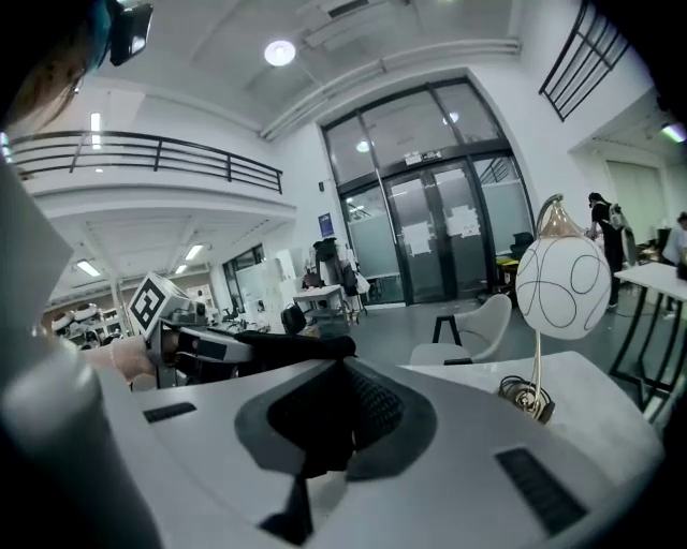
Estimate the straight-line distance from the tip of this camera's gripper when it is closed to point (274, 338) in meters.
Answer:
0.10

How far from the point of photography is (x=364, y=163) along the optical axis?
9.419ft

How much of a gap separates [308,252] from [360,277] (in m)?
1.33

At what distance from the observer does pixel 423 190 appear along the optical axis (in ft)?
8.25

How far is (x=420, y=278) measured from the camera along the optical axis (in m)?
2.86

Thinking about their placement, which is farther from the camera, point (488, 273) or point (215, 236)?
point (215, 236)

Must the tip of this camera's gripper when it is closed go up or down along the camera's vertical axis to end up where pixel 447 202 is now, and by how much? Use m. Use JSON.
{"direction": "up", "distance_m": 1.393}

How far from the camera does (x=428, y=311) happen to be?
100.06 inches

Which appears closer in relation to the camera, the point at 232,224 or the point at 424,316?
the point at 424,316

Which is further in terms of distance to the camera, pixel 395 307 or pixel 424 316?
pixel 395 307

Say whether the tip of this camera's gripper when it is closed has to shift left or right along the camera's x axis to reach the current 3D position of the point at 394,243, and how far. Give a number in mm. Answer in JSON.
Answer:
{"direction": "right", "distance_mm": 979}

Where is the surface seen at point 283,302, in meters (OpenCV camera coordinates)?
(-1.283, 0.528, 3.417)

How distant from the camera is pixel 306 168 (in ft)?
10.07

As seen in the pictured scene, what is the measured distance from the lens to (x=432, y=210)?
2530 mm

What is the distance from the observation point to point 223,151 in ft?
6.78

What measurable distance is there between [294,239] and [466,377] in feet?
12.07

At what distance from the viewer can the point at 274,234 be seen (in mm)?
3785

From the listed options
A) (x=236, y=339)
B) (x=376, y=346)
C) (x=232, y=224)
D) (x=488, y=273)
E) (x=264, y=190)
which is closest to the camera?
(x=236, y=339)

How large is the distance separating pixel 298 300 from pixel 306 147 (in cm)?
330.5

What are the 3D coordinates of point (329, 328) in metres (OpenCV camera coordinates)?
(-0.219, 0.809, 2.559)

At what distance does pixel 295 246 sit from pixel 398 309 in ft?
8.45

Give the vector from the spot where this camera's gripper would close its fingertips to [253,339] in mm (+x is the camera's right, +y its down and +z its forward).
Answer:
(-101, 21, 70)

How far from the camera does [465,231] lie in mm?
2341

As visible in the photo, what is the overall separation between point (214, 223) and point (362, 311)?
144.78 inches

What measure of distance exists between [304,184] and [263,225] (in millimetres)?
1479

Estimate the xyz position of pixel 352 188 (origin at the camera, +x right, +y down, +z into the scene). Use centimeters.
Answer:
(20.4, -182.9, 300.7)

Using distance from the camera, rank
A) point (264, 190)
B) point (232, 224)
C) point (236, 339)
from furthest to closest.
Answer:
point (232, 224) → point (264, 190) → point (236, 339)
